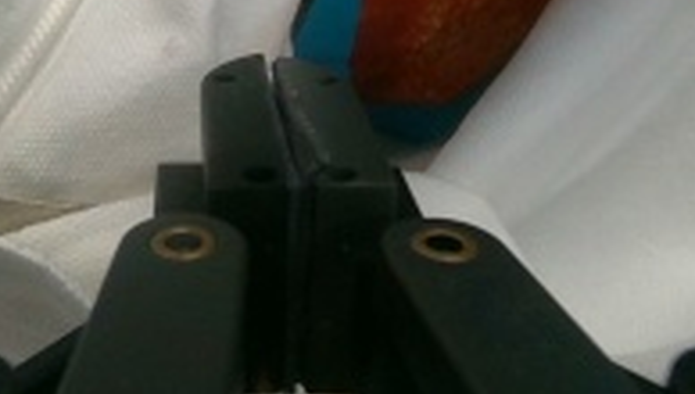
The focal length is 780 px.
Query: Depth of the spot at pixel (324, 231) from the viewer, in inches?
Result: about 3.4 inches
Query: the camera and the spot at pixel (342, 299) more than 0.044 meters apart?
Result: yes
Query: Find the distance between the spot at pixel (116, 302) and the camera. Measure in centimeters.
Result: about 6.7 centimeters
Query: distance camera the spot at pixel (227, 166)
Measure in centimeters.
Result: about 8.7 centimeters
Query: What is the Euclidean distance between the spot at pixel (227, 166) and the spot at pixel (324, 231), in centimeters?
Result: about 1.3 centimeters
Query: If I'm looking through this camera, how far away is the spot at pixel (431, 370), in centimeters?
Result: about 6.9 centimeters
